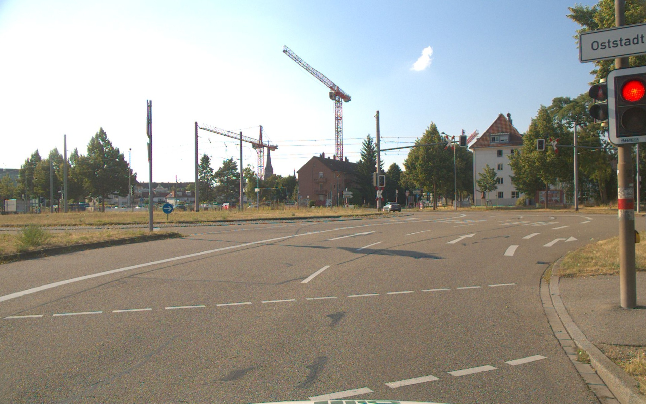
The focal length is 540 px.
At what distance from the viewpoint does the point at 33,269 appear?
11.8 meters

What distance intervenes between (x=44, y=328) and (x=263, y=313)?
2.63m

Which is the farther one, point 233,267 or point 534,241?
point 534,241

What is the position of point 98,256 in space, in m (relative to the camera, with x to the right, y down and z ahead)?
(-6.17, 1.48, 14.61)

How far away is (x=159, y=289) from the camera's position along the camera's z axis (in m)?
9.16

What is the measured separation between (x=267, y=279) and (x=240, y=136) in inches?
2067

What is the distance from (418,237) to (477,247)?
158 inches

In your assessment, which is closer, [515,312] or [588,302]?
[515,312]

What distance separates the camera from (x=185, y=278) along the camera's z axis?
34.4 feet

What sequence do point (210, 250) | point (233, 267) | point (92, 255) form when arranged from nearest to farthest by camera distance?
point (233, 267) < point (92, 255) < point (210, 250)

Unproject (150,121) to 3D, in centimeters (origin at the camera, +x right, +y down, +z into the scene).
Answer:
(-698, -288, 2136)

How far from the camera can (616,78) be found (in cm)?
1636

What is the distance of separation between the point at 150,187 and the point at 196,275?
36.1 ft

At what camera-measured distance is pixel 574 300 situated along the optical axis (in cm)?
823

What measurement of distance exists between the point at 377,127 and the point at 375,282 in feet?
129

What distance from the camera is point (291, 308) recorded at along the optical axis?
759 centimetres

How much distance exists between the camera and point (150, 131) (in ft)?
70.0

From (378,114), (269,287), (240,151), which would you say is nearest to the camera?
(269,287)

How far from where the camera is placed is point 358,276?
10.7 metres

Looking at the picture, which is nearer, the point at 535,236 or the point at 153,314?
the point at 153,314

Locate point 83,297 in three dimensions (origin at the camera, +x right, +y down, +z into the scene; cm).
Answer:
(-386, 148, 855)

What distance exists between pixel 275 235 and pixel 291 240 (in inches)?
95.6

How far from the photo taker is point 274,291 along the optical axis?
908 cm
